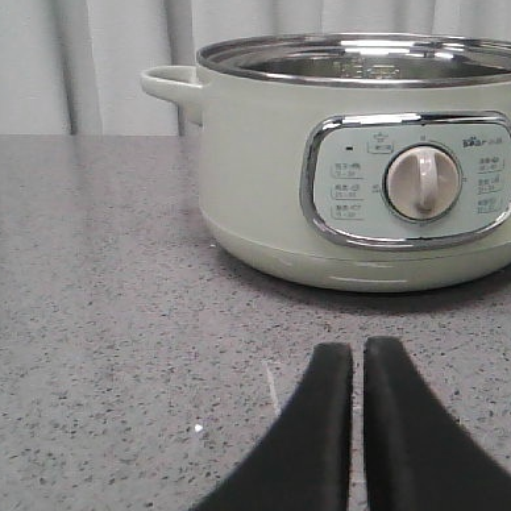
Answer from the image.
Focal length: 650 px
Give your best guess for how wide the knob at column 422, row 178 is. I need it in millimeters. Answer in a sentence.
Side to side, the width of the knob at column 422, row 178 is about 40 mm.

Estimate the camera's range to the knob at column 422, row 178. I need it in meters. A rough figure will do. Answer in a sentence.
In camera coordinates, the knob at column 422, row 178 has a depth of 0.33 m.

